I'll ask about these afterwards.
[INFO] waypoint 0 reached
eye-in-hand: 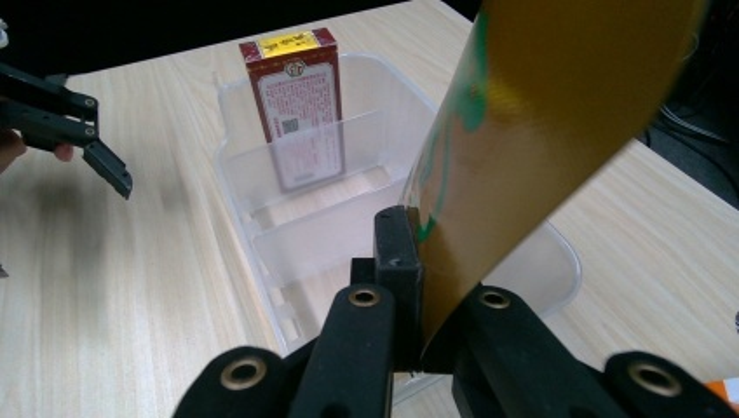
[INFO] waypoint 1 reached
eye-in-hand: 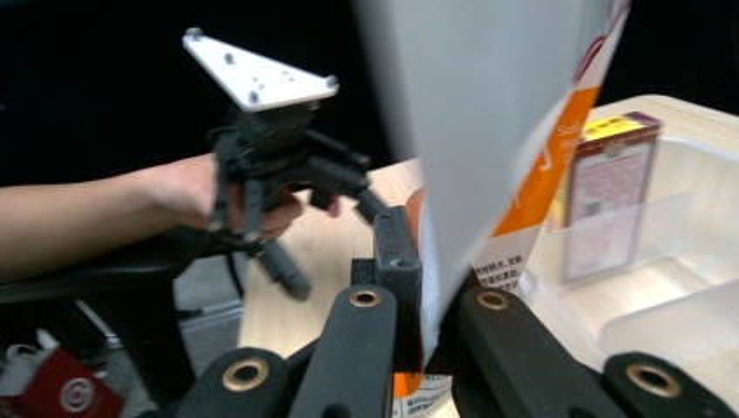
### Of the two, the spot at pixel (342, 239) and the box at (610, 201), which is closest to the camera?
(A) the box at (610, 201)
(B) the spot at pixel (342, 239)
A

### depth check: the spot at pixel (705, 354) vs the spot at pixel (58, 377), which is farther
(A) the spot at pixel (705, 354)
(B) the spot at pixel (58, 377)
B

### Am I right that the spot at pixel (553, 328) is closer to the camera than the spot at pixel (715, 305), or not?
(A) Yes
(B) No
B

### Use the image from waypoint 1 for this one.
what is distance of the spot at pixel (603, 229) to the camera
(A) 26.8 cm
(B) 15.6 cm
A

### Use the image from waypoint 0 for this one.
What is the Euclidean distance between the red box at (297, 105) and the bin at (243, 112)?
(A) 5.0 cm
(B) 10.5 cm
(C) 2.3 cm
A

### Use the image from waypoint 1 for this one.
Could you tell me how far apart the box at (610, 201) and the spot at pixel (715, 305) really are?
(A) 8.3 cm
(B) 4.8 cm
A

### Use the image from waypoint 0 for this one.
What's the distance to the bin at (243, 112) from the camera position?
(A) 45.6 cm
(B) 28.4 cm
B

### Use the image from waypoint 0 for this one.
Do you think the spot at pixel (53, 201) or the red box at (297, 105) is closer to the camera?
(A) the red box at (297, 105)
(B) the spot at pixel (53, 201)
A

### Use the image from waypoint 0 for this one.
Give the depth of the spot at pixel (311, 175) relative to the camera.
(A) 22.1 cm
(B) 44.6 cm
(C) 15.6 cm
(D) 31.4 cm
D

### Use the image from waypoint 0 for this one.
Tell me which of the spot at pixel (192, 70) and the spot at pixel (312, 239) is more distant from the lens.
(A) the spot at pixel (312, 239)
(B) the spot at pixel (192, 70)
B

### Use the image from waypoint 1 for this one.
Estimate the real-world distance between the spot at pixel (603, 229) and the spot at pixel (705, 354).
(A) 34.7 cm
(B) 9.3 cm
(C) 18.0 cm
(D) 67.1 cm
B

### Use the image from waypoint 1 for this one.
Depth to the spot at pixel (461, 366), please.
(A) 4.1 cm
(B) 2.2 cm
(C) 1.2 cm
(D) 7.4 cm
D

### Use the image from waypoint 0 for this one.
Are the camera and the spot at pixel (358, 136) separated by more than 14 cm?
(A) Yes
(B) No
A

